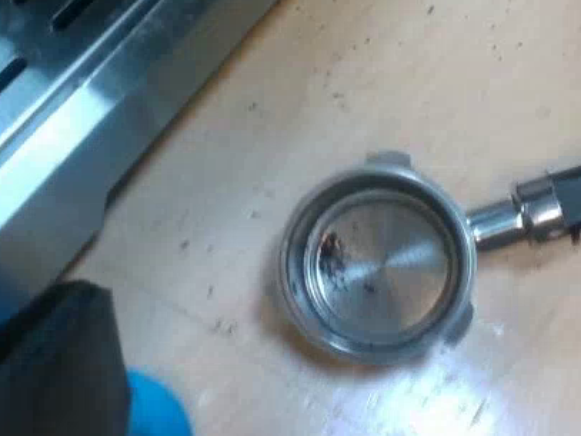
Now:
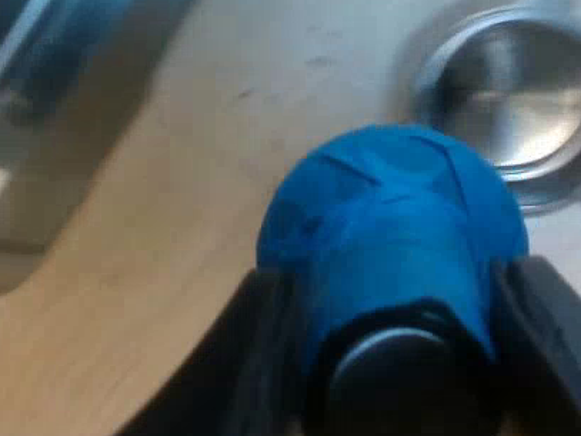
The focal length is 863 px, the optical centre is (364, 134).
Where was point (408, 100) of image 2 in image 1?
[301, 263]
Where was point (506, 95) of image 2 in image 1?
[388, 256]
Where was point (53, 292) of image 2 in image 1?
out of view
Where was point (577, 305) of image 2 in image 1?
on the gripper
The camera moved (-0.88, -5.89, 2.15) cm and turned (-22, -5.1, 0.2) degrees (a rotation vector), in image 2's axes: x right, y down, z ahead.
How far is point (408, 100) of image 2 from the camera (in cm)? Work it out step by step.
In image 1: (301, 263)
Lens distortion: small
Without the rotation = (301, 263) rotated by (22, 5.1, -0.2) degrees = (378, -73)
Parallax in y = -73 - 100 = -173 px
Pixels from centre = -73 - 134 = -207 px
Depth = (focal length * move down - pixels from centre * move ahead) / parallax = (863 * (-5.89) - (-207) * 2.15) / (-173) = (-5083.07 - (-445.05)) / (-173) = -4638.02 / (-173) = 26.8 cm
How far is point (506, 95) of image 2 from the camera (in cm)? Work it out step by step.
In image 1: (388, 256)
Lens distortion: small
Without the rotation = (388, 256) rotated by (22, 5.1, -0.2) degrees = (467, -81)
Parallax in y = -81 - 95 = -176 px
Pixels from centre = -81 - 134 = -215 px
Depth = (focal length * move down - pixels from centre * move ahead) / parallax = (863 * (-5.89) - (-215) * 2.15) / (-176) = (-5083.07 - (-462.25)) / (-176) = -4620.82 / (-176) = 26.3 cm
